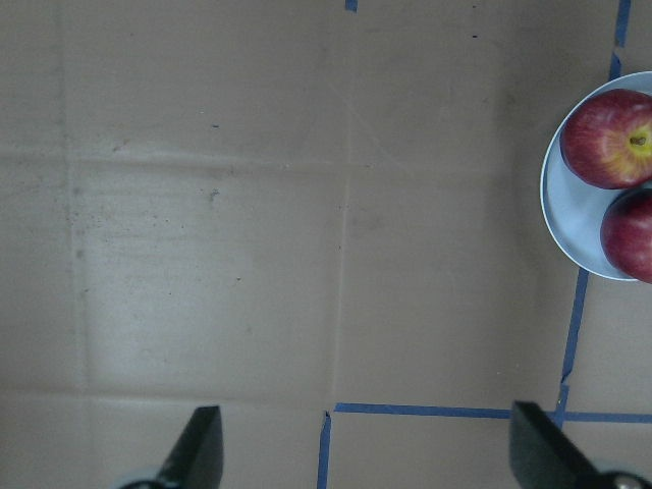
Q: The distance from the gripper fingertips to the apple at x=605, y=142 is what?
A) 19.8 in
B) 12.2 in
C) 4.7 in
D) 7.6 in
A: B)
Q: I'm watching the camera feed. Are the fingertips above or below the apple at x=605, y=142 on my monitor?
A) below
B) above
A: A)
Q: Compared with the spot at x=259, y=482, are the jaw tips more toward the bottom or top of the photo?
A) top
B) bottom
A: A)
